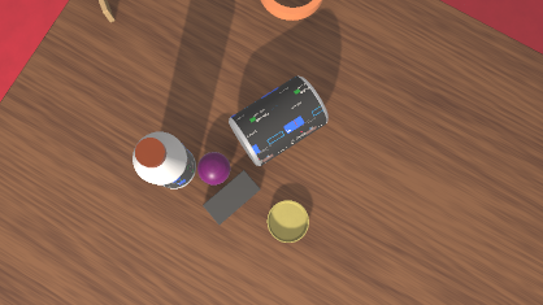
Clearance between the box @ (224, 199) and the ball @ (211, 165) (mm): 5 mm
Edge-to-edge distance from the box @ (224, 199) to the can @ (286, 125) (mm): 16 mm
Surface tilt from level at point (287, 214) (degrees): 0°
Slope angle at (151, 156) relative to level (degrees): 0°
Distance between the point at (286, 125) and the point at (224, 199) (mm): 130 mm
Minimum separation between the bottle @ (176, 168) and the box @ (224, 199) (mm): 35 mm
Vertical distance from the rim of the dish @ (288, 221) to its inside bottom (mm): 11 mm
